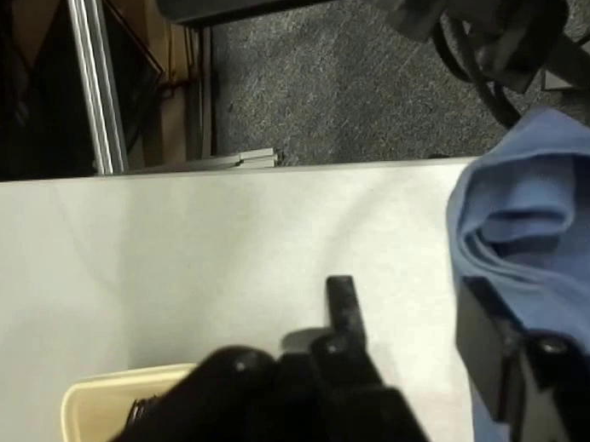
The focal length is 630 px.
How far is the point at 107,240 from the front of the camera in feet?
1.513

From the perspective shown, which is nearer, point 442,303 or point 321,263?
point 442,303

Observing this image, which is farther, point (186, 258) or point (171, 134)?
point (171, 134)

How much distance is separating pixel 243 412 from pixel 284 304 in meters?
0.251

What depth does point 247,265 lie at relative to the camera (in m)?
0.374

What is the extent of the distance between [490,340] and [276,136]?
4.234 ft

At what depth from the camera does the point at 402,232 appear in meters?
0.305

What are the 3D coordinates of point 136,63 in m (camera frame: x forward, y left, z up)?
(1.529, 0.385, 0.384)

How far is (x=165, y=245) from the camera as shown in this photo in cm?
42.0

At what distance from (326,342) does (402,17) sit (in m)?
0.132

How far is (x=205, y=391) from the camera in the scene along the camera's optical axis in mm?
110

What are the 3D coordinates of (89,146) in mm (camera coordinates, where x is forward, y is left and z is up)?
(1723, 568, 204)

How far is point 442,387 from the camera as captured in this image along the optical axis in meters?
0.298

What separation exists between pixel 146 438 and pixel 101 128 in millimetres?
1145

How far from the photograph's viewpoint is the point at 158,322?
1.411 feet

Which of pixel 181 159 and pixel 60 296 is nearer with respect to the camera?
pixel 60 296

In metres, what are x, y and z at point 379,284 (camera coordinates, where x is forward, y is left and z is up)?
(0.317, -0.043, -0.033)

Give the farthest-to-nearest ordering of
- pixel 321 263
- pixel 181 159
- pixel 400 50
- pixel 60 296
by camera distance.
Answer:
pixel 181 159 → pixel 400 50 → pixel 60 296 → pixel 321 263

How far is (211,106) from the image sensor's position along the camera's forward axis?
4.944ft

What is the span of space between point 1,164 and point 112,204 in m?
1.753

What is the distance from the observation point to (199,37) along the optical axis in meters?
1.502

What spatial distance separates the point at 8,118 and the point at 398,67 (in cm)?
133.0

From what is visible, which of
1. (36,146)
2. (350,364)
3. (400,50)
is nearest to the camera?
(350,364)
